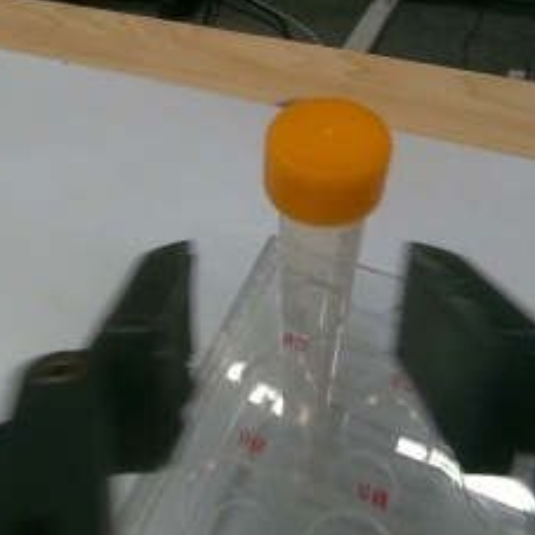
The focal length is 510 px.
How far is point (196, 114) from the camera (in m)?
0.281
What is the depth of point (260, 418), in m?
0.176
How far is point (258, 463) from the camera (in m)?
0.166
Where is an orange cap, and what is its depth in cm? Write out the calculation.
Position in the image: (328, 144)
Edges: (327, 100), (327, 225)
Size in the image = 225 - 100 = 125 px
Actual size ≈ 2.1 cm
Distance = focal length × actual size / size in the image = 510 × 2.1 / 125 = 8.6 cm
